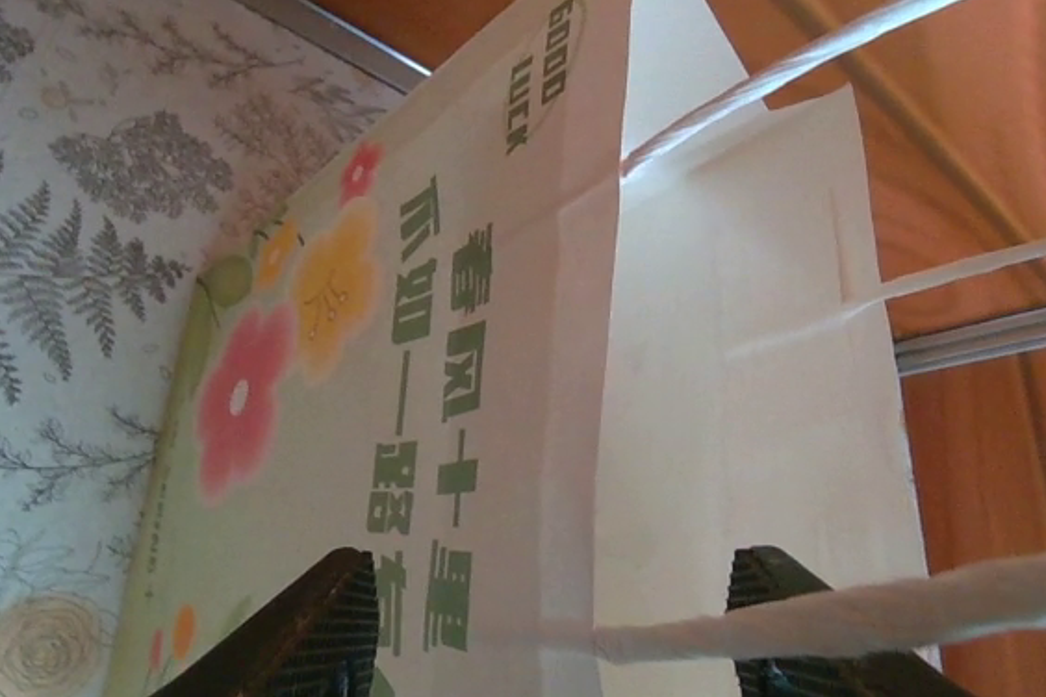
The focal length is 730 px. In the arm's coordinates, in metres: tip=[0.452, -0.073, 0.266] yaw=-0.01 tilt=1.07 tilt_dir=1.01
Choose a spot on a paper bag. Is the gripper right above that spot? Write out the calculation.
Paper bag: at (390, 390)
Going straight down, the gripper lands at: (555, 581)
Gap right in the image: about 0.011 m, after correcting for the viewing angle (in raw pixels, the point is left of the landing spot)
Gap up in the image: about 0.043 m
Image right, in the arm's axes = (cos(yaw), sin(yaw)) = (cos(-0.01), sin(-0.01)) = (1.000, -0.010)
Image up, in the arm's axes = (-sin(yaw), cos(yaw)) = (0.010, 1.000)
Move = gap right * image right + gap up * image up = 0.011 * (1.000, -0.010) + 0.043 * (0.010, 1.000) = (0.011, 0.043) m
New position = tip + move = (0.452, -0.073) + (0.011, 0.043) = (0.463, -0.030) m
Length of the move = sqrt(0.011^2 + 0.043^2) = 0.044 m
Lined up (within 0.02 m)? 0.044 >= 0.02, so no
